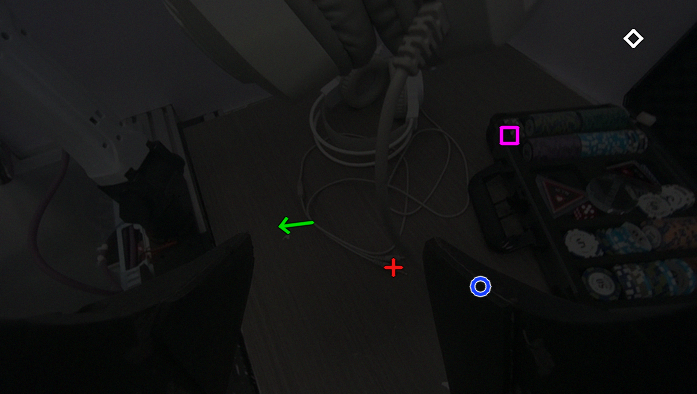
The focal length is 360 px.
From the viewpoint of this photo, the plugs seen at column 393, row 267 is 18.6 inches away.
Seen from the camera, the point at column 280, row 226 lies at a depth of 20.9 inches.
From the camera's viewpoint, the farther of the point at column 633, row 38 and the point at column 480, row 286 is the point at column 633, row 38.
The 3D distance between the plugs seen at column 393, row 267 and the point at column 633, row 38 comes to 21.8 inches.
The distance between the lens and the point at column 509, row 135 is 21.3 inches.
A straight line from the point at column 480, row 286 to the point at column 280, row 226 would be 18.1 inches long.
